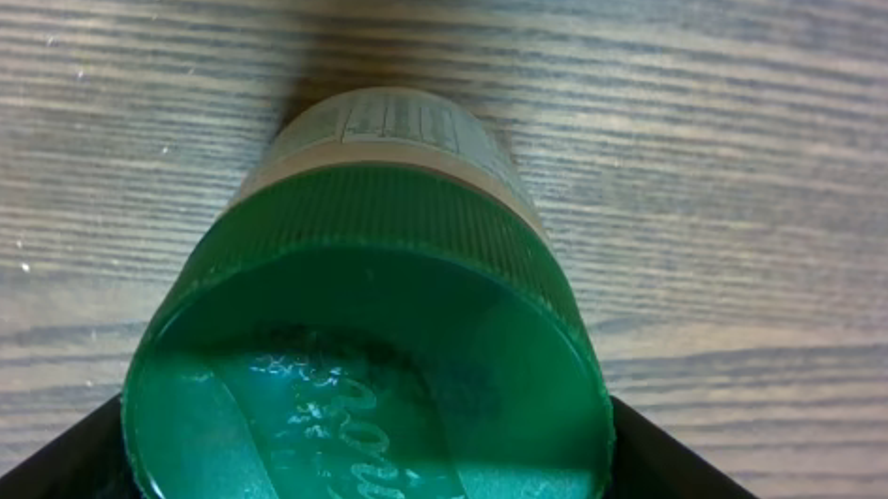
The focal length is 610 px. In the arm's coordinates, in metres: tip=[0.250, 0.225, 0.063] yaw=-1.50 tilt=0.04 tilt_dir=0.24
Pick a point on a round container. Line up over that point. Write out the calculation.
Round container: at (367, 396)
Spot straight below the gripper: (384, 426)
Gap right in the picture ≈ -0.002 m
Gap up in the picture ≈ 0.016 m
Picture right, in the arm's axes = (cos(yaw), sin(yaw)) = (cos(-1.50), sin(-1.50)) = (0.071, -0.997)
Picture up, in the arm's axes = (-sin(yaw), cos(yaw)) = (0.997, 0.071)
Move = gap right · picture right + gap up · picture up = -0.002 · (0.071, -0.997) + 0.016 · (0.997, 0.071) = (0.016, 0.003) m
Target = tip + move = (0.250, 0.225) + (0.016, 0.003) = (0.266, 0.228) m
Length of the move = √(0.016² + 0.003²) = 0.016 m
Lined up already (within 0.02 m)? 0.016 < 0.02, so yes
